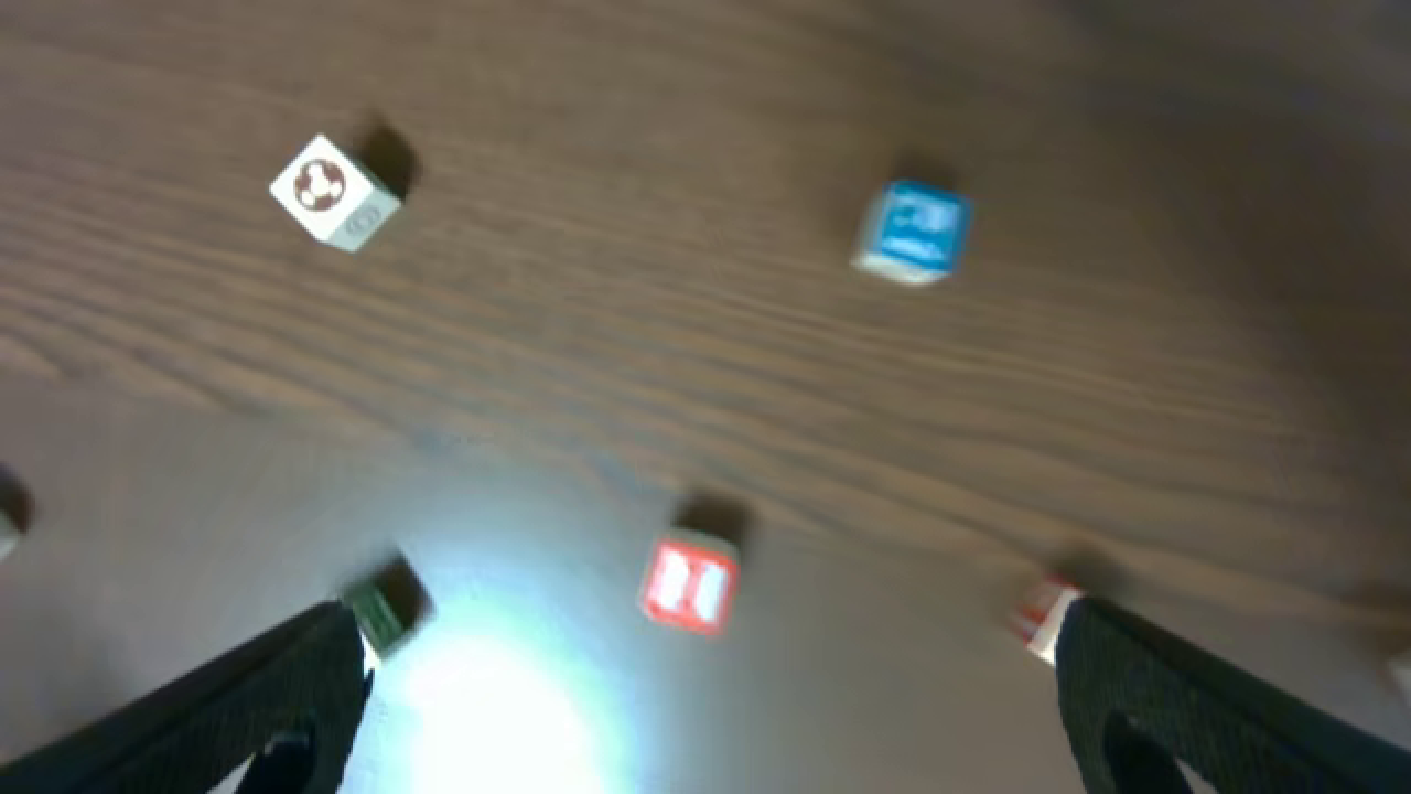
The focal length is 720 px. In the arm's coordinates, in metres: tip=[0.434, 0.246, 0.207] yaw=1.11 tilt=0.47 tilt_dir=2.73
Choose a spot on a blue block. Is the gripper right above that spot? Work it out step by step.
Blue block: at (918, 219)
Going straight down, the gripper lands at: (712, 494)
Gap right in the image ≈ 0.078 m
Gap up in the image ≈ 0.110 m
Image right, in the arm's axes = (cos(yaw), sin(yaw)) = (cos(1.11), sin(1.11)) = (0.445, 0.896)
Image up, in the arm's axes = (-sin(yaw), cos(yaw)) = (-0.896, 0.445)
Move = gap right · image right + gap up · image up = 0.078 · (0.445, 0.896) + 0.110 · (-0.896, 0.445) = (-0.064, 0.119) m
New position = tip + move = (0.434, 0.246) + (-0.064, 0.119) = (0.370, 0.365) m
Length of the move = √((-0.064)² + 0.119²) = 0.135 m
Lined up (within 0.02 m)? 0.135 ≥ 0.02, so no
